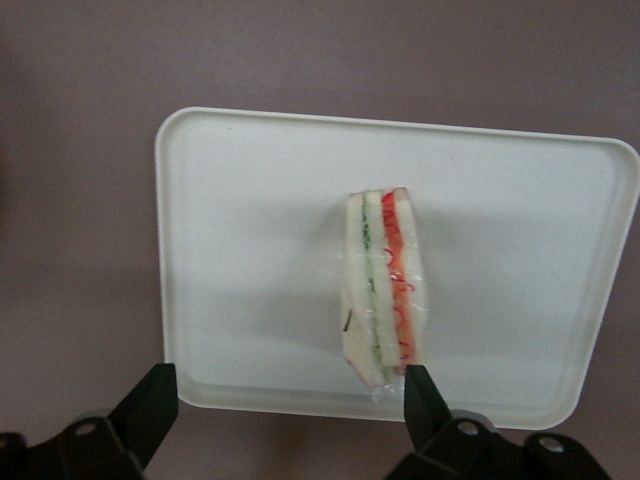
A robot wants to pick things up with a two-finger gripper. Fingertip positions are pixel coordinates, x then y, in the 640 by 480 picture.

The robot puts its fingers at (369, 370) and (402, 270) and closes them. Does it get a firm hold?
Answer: No

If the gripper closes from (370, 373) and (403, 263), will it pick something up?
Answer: No

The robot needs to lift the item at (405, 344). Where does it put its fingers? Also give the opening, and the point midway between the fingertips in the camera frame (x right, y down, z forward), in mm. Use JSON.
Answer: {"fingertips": [[332, 300], [442, 291]], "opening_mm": 79, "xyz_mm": [46, 36, 278]}

